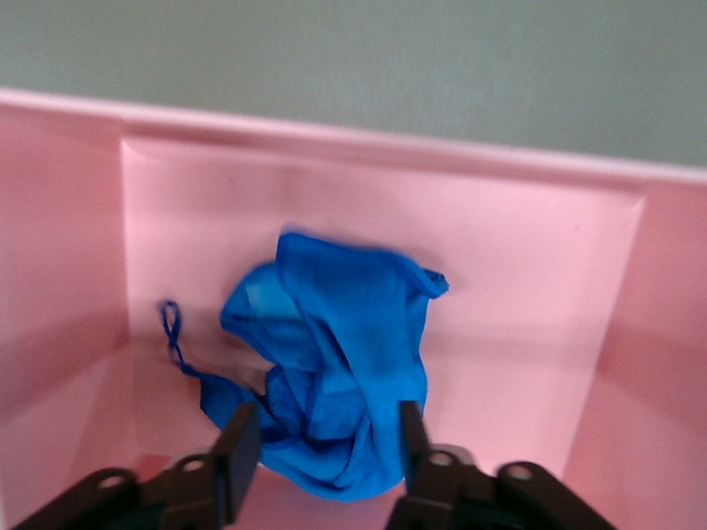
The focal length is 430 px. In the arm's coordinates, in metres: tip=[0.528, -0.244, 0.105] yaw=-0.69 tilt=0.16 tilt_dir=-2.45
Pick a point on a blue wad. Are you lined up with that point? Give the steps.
Blue wad: at (331, 364)
Going straight down, the gripper lands at: (338, 344)
Error right in the picture ~ -0.005 m
Error up in the picture ~ -0.018 m
Picture right, in the arm's axes = (cos(yaw), sin(yaw)) = (cos(-0.69), sin(-0.69)) = (0.771, -0.637)
Picture up, in the arm's axes = (-sin(yaw), cos(yaw)) = (0.637, 0.771)
Move = error right * picture right + error up * picture up = -0.005 * (0.771, -0.637) + (-0.018) * (0.637, 0.771) = (-0.015, -0.011) m
Goal = tip + move = (0.528, -0.244) + (-0.015, -0.011) = (0.513, -0.255) m
Length of the move = sqrt((-0.015)**2 + (-0.011)**2) = 0.019 m
Lined up (within 0.02 m)? 0.019 < 0.02, so yes
